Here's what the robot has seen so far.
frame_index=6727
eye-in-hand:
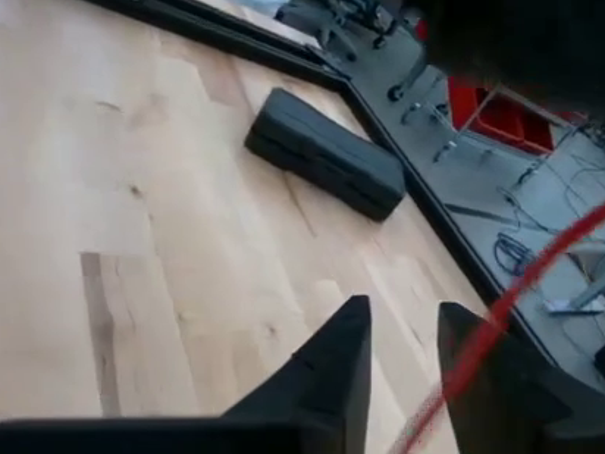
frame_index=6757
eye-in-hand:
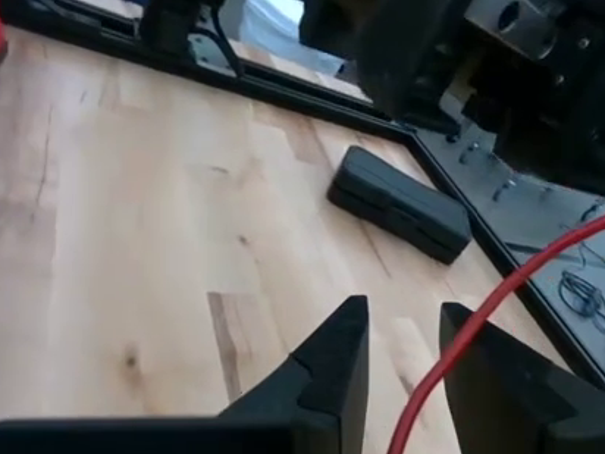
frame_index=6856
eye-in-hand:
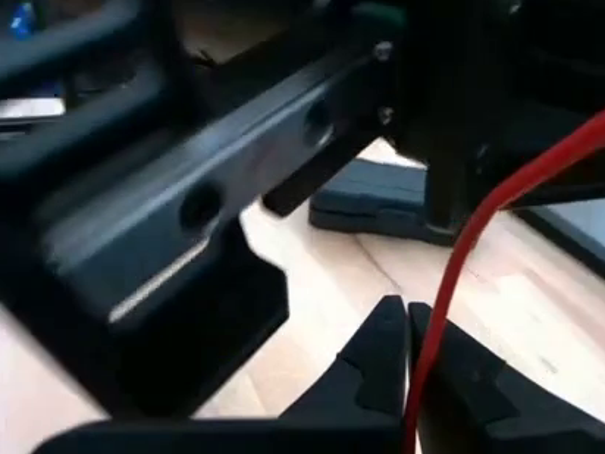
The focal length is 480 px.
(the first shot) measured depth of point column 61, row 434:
3.6 cm.
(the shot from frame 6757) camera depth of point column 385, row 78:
9.7 cm.
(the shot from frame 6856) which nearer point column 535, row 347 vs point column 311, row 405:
Point column 311, row 405.
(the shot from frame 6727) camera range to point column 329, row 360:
7.3 cm.
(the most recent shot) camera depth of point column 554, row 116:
8.1 cm.
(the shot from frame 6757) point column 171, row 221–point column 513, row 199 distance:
313.8 cm.
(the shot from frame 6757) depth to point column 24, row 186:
34.2 cm.
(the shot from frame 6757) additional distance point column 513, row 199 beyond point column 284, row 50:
146.6 cm.
